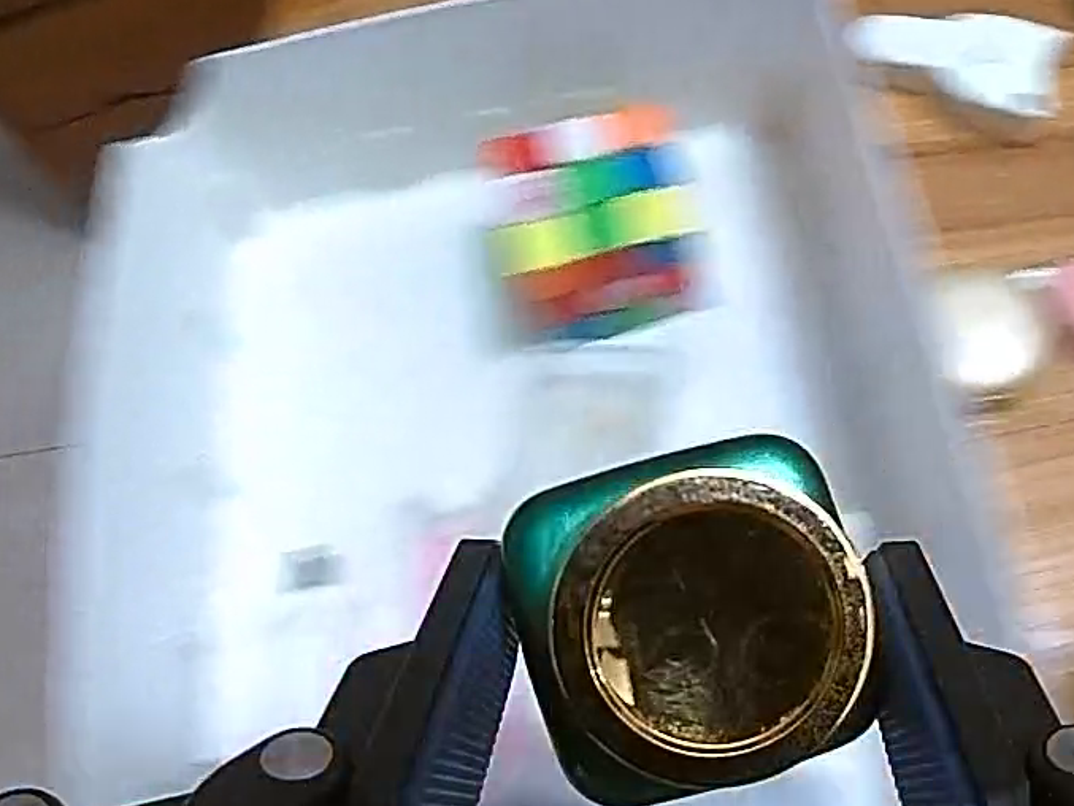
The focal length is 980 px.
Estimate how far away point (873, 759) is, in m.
0.267
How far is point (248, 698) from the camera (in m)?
0.280
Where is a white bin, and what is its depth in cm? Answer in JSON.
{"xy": [141, 275], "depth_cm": 28.5}
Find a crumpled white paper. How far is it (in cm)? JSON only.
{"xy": [974, 61], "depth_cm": 36.8}
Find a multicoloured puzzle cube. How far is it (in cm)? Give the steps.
Location: (594, 227)
Endpoints: (563, 120), (621, 333)
Apparent size = √((621 − 563)² + (333 − 120)²) = 221 px
True size ≈ 7.3 cm
Distance = focal length × true size ÷ apparent size = 980 × 7.3 ÷ 221 = 32.4 cm
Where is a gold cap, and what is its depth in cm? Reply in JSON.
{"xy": [700, 624], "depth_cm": 9.7}
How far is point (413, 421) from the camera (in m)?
0.325
